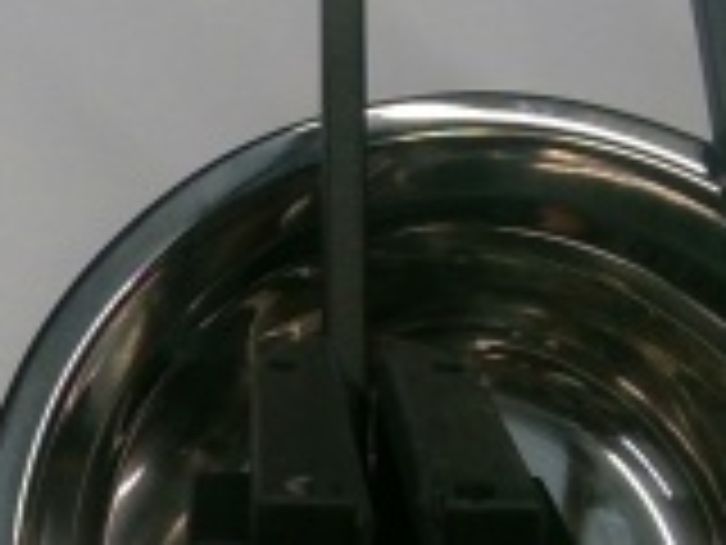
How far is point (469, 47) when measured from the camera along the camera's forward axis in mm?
230

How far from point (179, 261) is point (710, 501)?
0.312 feet

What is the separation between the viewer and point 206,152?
0.215 m

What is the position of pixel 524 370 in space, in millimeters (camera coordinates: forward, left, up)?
(177, -28, -17)

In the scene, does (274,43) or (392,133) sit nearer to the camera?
(392,133)

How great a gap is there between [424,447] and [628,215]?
3.53 inches

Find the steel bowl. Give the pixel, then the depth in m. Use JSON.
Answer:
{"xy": [47, 415], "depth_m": 0.134}

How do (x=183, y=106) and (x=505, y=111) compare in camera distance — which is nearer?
(x=505, y=111)

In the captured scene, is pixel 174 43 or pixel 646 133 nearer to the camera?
pixel 646 133

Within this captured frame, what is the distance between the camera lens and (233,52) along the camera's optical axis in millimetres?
228

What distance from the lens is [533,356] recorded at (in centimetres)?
17.6

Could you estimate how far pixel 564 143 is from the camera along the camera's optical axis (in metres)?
0.158

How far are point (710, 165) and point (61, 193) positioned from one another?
12.9cm

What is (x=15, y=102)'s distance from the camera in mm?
221

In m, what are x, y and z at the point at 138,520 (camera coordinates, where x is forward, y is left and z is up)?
(0.149, 0.035, -0.038)

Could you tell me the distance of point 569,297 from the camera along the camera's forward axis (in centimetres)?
16.9

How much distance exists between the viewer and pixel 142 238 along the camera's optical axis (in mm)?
147

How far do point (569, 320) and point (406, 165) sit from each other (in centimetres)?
3.9
